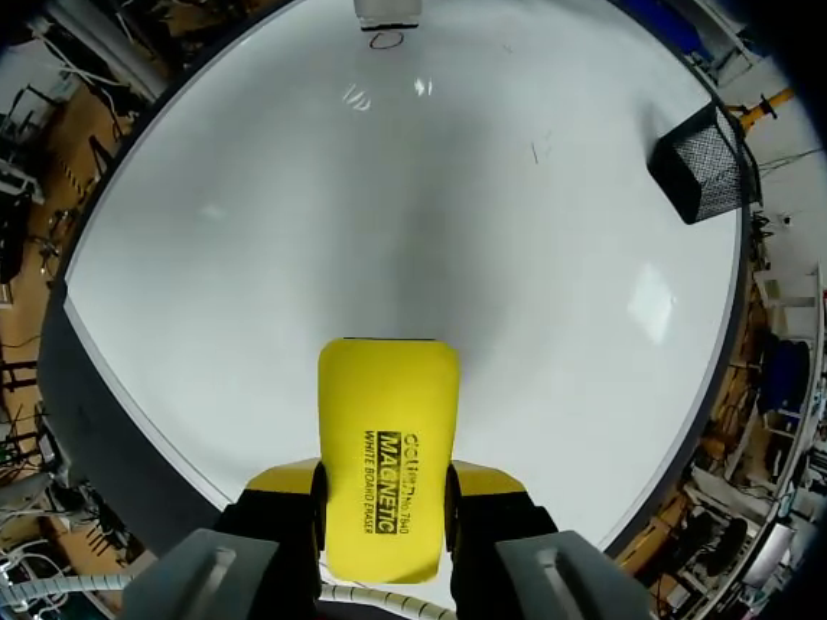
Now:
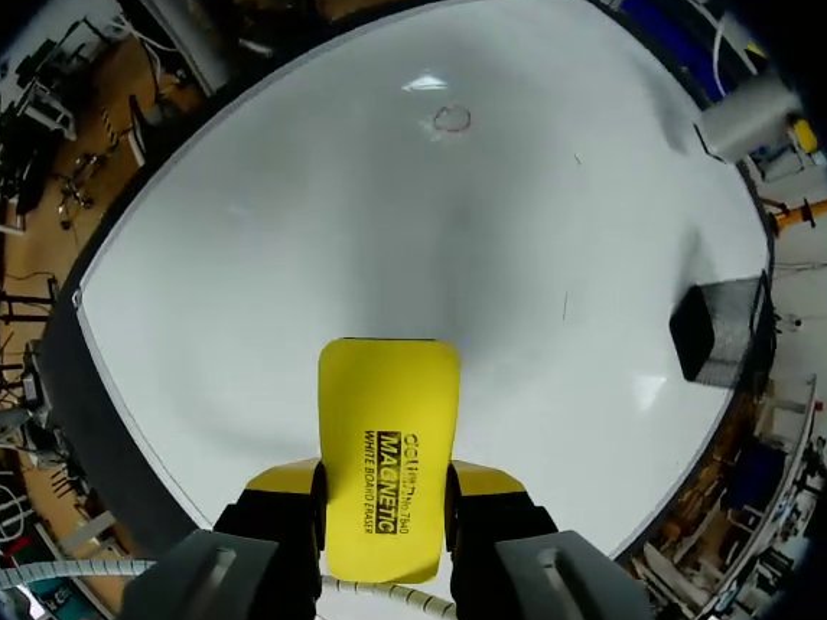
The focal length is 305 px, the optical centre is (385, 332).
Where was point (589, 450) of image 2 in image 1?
[616, 296]
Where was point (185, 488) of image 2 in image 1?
[182, 450]
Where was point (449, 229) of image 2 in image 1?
[401, 109]
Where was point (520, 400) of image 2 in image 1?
[521, 242]
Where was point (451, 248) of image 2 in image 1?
[407, 122]
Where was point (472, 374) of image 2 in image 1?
[461, 221]
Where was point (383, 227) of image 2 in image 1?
[340, 120]
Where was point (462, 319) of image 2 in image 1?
[435, 173]
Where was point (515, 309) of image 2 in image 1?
[485, 158]
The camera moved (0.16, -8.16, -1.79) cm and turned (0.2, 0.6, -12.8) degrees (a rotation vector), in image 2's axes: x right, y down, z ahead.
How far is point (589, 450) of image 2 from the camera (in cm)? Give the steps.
In image 1: (616, 296)
Lens distortion: too large to triangulate
Estimated depth ≈ 18.7 cm
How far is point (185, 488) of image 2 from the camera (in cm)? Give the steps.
In image 1: (182, 450)
Lens distortion: too large to triangulate
Estimated depth ≈ 19.6 cm
